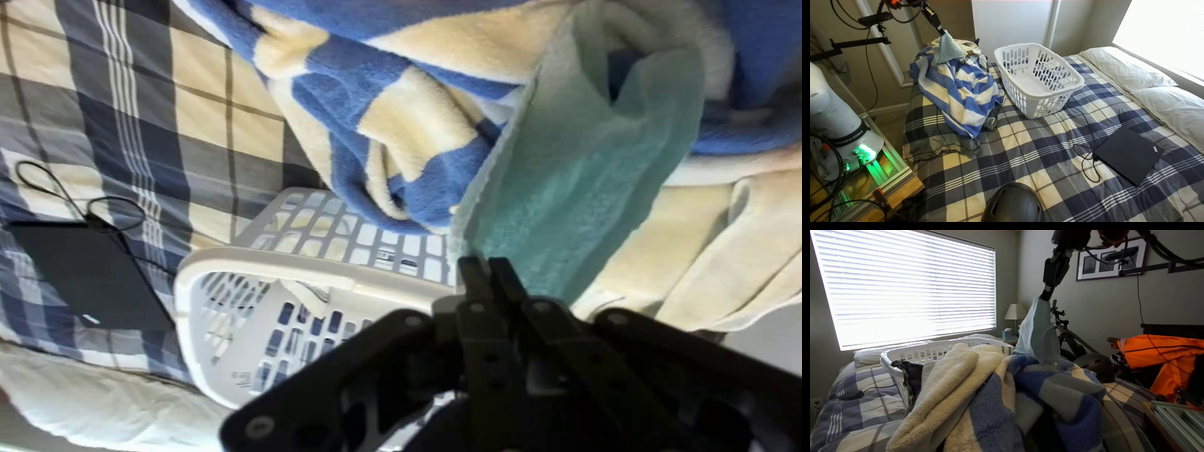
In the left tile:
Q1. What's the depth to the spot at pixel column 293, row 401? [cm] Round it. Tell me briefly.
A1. The spot at pixel column 293, row 401 has a depth from the camera of 9 cm.

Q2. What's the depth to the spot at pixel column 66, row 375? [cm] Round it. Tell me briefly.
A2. The spot at pixel column 66, row 375 has a depth from the camera of 123 cm.

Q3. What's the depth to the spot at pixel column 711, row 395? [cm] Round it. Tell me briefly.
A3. The spot at pixel column 711, row 395 has a depth from the camera of 10 cm.

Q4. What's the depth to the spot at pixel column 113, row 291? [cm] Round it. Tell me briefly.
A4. The spot at pixel column 113, row 291 has a depth from the camera of 103 cm.

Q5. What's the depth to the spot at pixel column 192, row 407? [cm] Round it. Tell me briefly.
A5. The spot at pixel column 192, row 407 has a depth from the camera of 129 cm.

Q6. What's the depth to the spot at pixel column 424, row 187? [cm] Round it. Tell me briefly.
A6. The spot at pixel column 424, row 187 has a depth from the camera of 40 cm.

